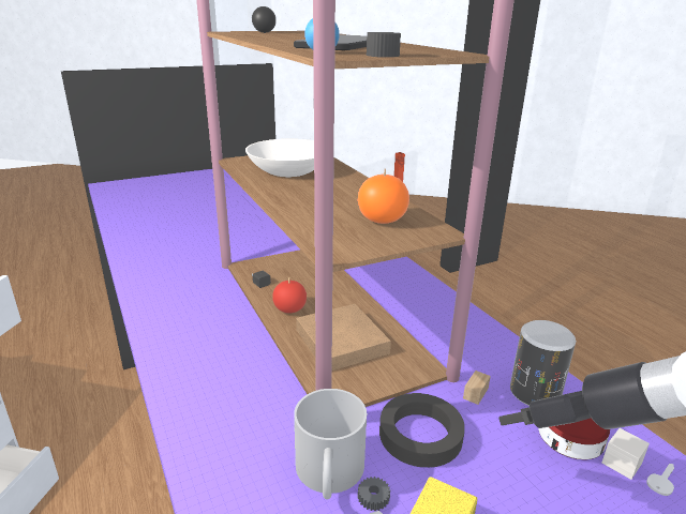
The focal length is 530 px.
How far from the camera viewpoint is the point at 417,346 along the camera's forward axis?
2.907ft

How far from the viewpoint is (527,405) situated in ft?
2.531

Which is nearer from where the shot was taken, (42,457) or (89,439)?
(42,457)

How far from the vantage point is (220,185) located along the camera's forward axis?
105.9 centimetres

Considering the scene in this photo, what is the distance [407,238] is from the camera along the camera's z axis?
0.714 metres

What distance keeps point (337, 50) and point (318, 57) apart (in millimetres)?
138

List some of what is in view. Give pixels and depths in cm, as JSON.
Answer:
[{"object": "cube", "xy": [625, 453], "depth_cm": 64.8}, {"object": "gear", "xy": [371, 498], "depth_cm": 60.9}, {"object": "ball", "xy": [264, 19], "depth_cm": 90.3}]

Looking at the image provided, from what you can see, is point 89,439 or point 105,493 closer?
point 105,493

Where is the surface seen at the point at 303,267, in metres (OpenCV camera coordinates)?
(-0.085, 0.022, 1.139)

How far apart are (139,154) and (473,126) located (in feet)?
4.730

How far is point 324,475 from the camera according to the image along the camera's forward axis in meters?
0.573

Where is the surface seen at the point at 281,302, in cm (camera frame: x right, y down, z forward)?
(-11.1, 8.2, 94.2)

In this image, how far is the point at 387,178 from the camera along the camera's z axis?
2.399ft

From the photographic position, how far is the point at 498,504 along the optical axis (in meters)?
0.618

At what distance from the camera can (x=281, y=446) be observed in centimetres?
69.4

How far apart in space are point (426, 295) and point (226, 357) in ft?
1.364

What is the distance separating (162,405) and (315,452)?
0.911 feet
